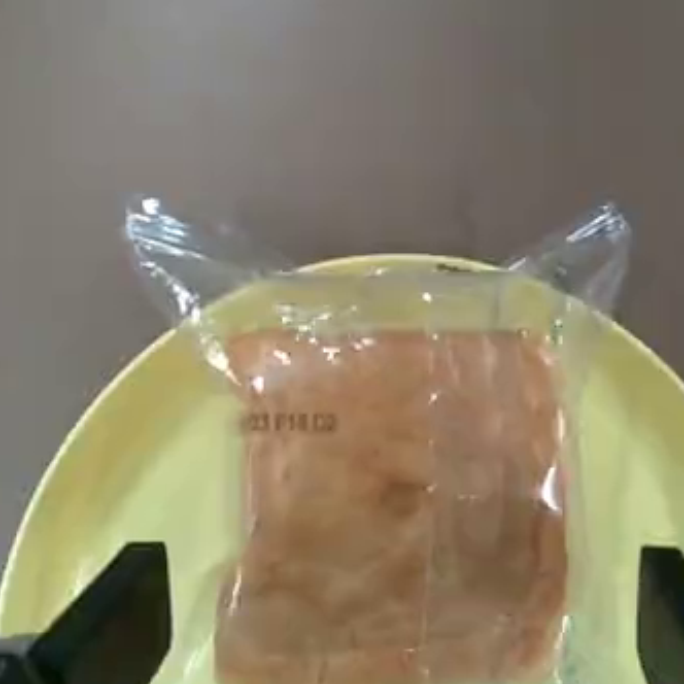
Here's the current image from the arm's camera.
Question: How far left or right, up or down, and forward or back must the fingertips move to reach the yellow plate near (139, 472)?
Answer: The fingertips need to go 7.2 cm to the left, 0.0 cm up and 4.5 cm forward.

